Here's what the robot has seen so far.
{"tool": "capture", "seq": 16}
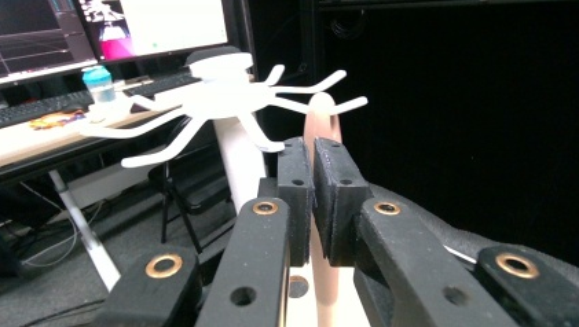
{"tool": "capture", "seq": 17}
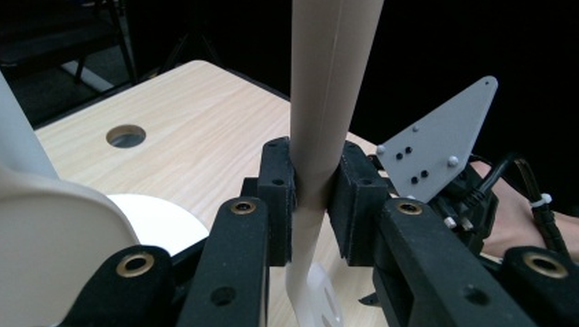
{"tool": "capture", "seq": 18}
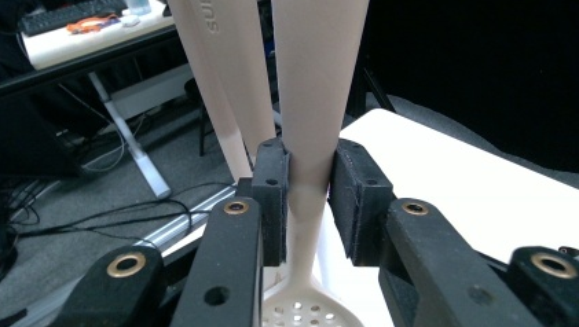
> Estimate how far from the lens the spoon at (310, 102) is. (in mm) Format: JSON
{"estimate_mm": 82}
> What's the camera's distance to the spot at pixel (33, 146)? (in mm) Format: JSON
{"estimate_mm": 1350}
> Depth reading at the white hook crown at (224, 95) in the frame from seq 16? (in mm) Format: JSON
{"estimate_mm": 120}
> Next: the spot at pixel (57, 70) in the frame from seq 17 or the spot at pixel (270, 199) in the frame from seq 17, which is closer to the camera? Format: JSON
{"estimate": "spot at pixel (270, 199) in the frame from seq 17"}
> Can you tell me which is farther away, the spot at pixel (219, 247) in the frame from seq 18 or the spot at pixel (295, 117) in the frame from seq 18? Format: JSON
{"estimate": "spot at pixel (295, 117) in the frame from seq 18"}
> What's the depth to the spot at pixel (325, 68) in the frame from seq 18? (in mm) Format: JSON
{"estimate_mm": 74}
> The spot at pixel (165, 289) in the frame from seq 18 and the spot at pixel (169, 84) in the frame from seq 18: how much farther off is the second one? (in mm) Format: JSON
{"estimate_mm": 1528}
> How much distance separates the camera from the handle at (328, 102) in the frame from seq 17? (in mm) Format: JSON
{"estimate_mm": 74}
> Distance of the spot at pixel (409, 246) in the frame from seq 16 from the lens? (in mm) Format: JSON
{"estimate_mm": 61}
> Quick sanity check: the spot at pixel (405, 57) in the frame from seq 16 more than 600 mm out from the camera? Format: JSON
{"estimate": true}
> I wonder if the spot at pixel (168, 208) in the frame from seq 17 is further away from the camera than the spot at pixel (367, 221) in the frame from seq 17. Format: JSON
{"estimate": true}
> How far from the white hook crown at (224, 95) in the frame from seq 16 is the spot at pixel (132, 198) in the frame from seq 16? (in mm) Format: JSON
{"estimate_mm": 2099}
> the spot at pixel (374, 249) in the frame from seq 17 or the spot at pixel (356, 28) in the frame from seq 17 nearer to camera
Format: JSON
{"estimate": "spot at pixel (356, 28) in the frame from seq 17"}
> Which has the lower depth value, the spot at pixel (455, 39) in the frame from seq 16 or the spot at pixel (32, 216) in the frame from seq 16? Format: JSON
{"estimate": "spot at pixel (455, 39) in the frame from seq 16"}
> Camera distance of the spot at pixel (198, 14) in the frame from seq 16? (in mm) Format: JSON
{"estimate_mm": 1524}
